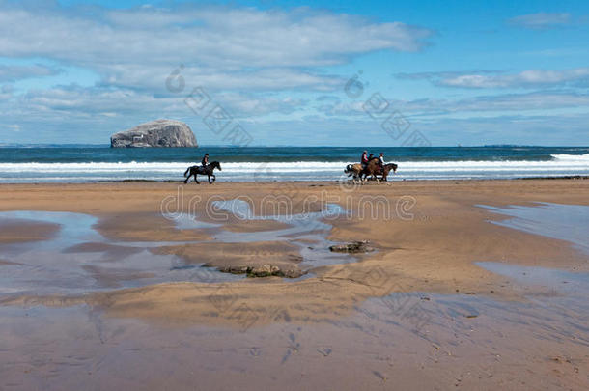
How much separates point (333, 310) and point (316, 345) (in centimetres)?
93

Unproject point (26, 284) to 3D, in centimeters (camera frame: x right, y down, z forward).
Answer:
(-349, 116, 627)

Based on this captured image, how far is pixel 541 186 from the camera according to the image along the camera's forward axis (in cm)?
2306

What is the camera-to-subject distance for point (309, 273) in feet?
22.5

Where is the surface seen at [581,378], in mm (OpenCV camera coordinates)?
(2172, 1387, 3641)

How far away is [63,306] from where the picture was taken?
5258 mm

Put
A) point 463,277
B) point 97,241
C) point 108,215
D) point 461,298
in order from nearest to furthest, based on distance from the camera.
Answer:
point 461,298 < point 463,277 < point 97,241 < point 108,215

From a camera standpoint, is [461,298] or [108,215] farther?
[108,215]

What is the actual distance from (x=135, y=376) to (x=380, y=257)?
5.11m

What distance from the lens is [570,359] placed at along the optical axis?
13.1ft

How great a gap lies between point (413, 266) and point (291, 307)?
9.16 ft

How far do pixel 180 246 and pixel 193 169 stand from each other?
16.5 meters

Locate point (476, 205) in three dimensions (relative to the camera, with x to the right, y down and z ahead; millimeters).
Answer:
(5853, 311, 15484)

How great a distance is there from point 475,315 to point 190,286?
11.0ft

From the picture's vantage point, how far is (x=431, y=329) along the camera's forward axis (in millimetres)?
4625

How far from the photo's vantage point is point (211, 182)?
25.9 metres

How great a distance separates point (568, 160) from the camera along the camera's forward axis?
57188 mm

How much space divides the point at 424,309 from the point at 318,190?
53.0ft

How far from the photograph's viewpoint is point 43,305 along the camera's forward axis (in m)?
5.30

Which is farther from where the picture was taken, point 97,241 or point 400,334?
point 97,241

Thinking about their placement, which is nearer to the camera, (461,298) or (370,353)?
(370,353)

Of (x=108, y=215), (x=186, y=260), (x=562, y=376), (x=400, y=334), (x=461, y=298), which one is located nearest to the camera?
(x=562, y=376)

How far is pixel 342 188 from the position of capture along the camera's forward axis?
73.6 feet
